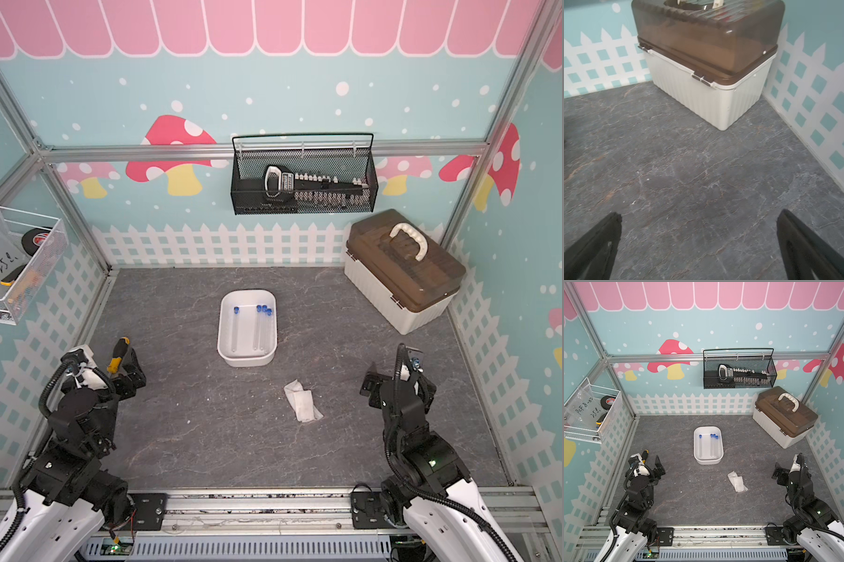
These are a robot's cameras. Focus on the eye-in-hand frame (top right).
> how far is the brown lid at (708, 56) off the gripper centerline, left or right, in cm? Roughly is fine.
right by 2 centimetres
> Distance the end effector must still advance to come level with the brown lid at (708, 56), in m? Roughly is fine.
0.26 metres
